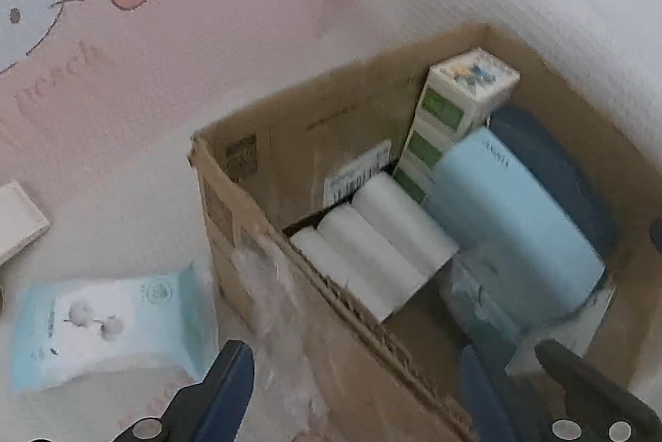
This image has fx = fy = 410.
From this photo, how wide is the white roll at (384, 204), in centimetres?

4.1 cm.

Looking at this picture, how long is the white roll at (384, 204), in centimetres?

9.3 cm.

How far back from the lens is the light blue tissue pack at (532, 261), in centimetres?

28.7 cm.

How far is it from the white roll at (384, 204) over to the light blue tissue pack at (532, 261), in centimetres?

12.7 cm.

